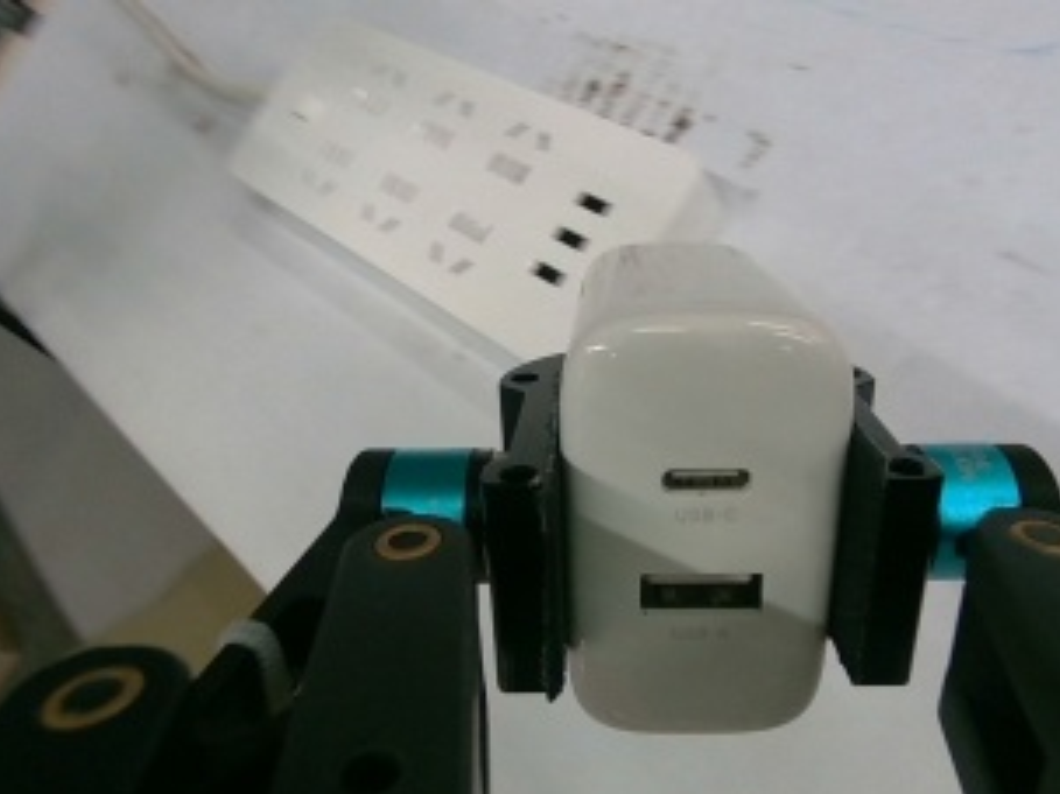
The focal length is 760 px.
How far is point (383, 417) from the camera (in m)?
0.299
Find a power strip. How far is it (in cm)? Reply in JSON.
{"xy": [463, 180], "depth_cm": 27.9}
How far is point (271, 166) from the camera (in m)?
0.326
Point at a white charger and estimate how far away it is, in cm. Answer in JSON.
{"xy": [704, 393], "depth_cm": 8.7}
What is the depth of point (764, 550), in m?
0.093
